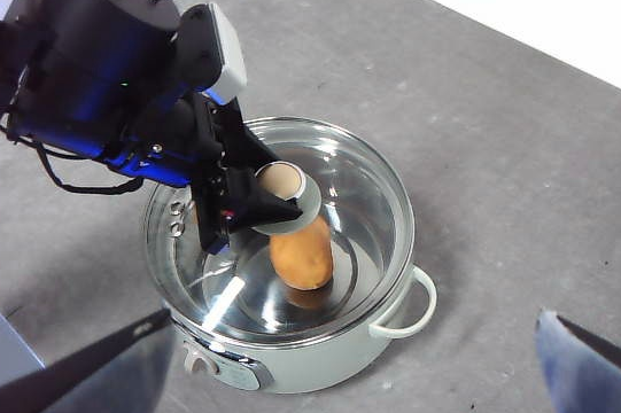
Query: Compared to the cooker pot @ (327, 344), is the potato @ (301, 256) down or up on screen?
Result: Up.
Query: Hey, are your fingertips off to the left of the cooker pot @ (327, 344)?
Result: No.
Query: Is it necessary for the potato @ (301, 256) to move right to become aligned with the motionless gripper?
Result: Yes.
